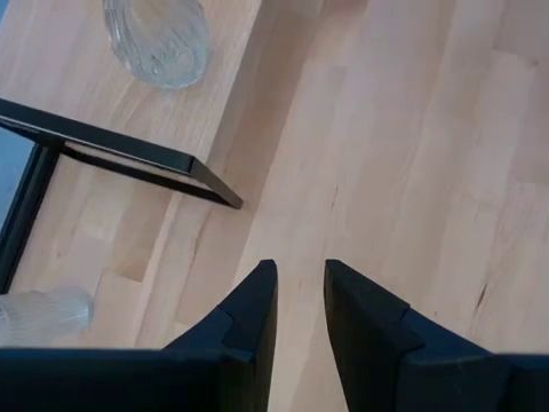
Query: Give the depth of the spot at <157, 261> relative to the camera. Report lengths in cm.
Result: 39.3
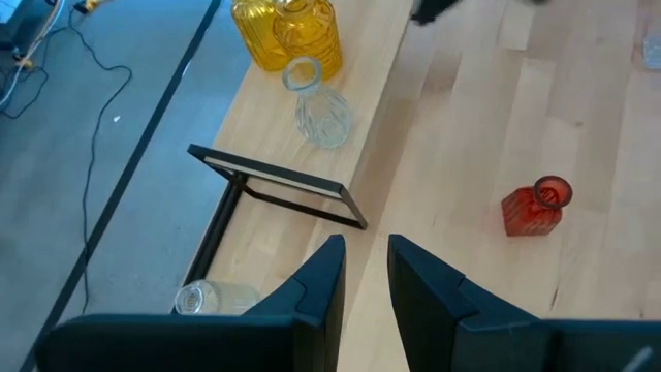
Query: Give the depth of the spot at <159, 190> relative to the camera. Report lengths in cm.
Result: 165.1
